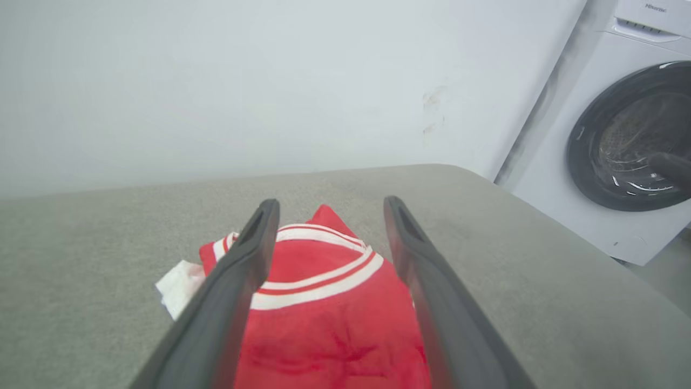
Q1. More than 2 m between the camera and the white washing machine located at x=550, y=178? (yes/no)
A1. No

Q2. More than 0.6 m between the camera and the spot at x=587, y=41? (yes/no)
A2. Yes

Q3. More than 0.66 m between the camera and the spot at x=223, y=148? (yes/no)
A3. No

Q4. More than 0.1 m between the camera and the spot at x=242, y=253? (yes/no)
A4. No

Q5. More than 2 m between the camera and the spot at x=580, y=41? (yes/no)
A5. No

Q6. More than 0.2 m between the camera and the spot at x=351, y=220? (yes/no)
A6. Yes

